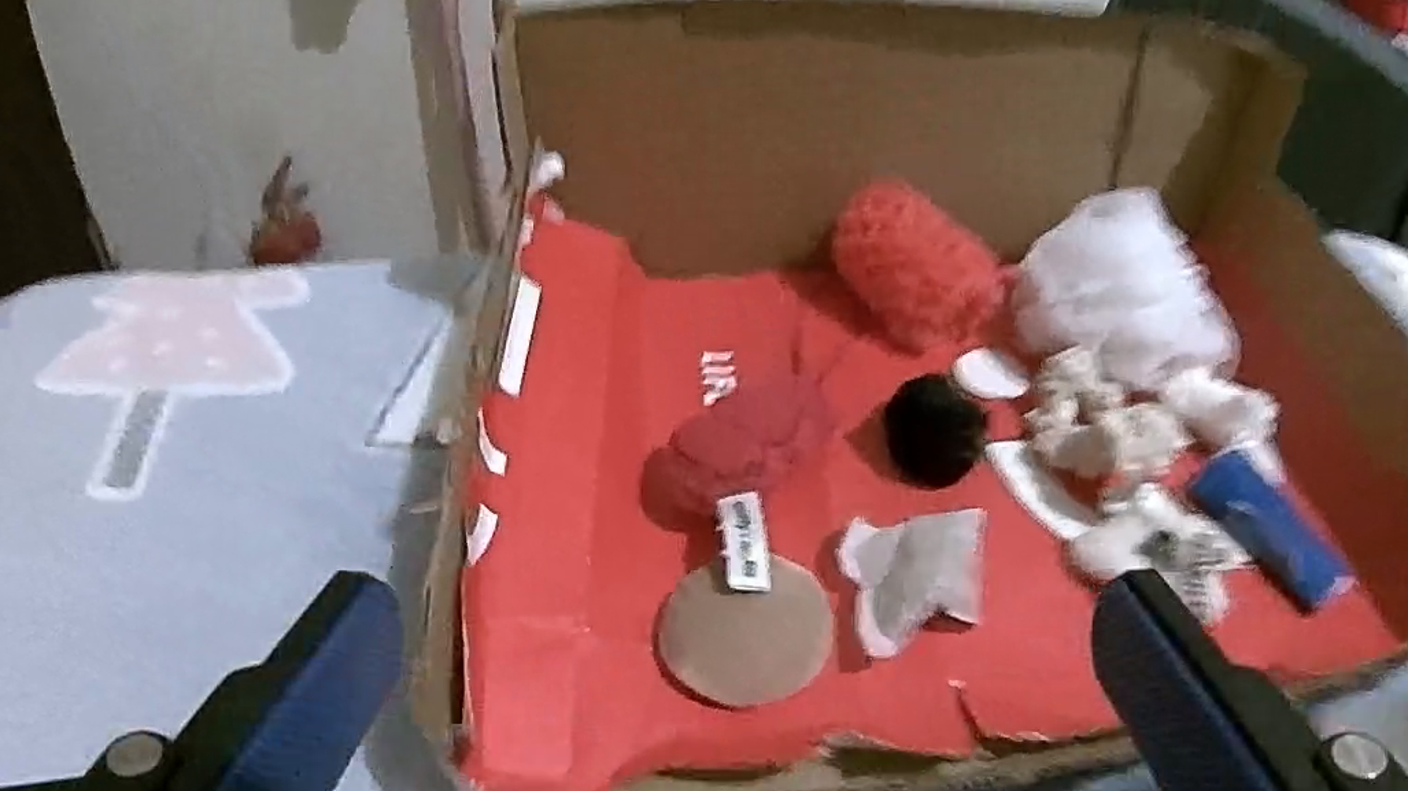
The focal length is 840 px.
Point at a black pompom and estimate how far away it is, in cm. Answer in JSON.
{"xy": [935, 428], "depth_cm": 29.1}
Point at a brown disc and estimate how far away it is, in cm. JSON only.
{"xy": [745, 651], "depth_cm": 24.2}
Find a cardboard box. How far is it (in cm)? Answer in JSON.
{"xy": [714, 137], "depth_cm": 36.1}
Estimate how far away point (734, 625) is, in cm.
24.8
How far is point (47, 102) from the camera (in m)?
1.042
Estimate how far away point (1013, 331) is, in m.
0.378
